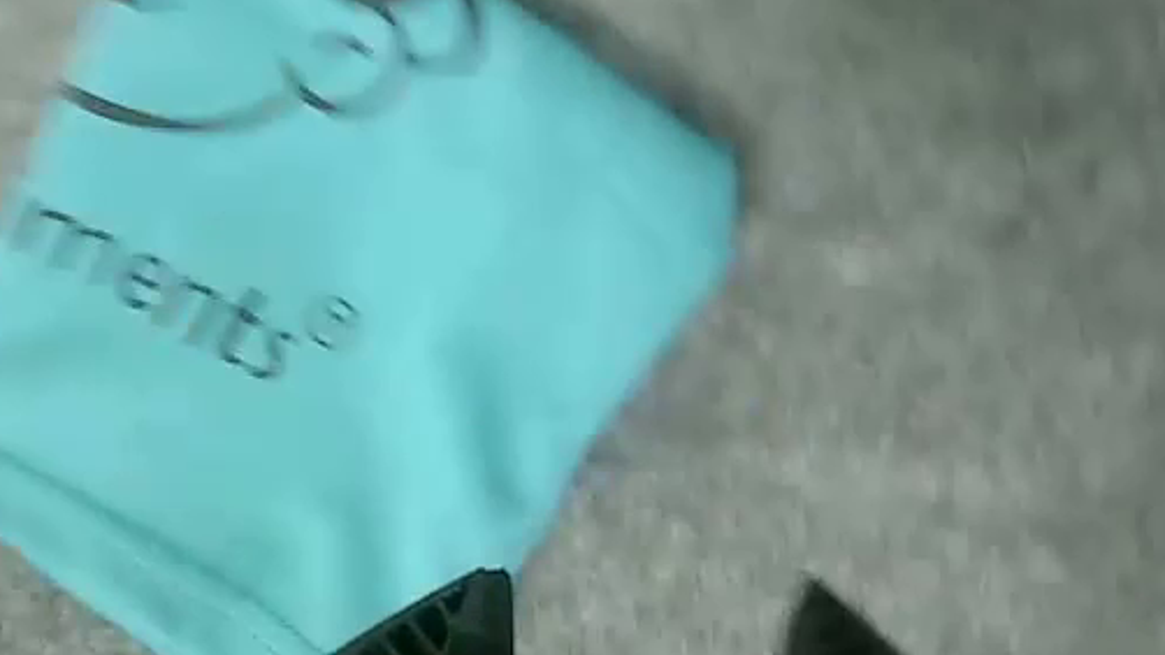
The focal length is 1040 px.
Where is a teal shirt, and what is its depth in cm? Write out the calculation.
Pixel: (339, 249)
Edge pixels: (41, 137), (570, 477)
Span in the image = √((570 - 41)² + (477 - 137)²) = 629 px
Real span ≈ 14.5 cm
Distance = focal length · real span / span in the image = 1040 · 14.5 / 629 = 24.0 cm
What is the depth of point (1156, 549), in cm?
22.8
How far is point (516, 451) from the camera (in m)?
0.24
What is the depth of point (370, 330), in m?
0.24
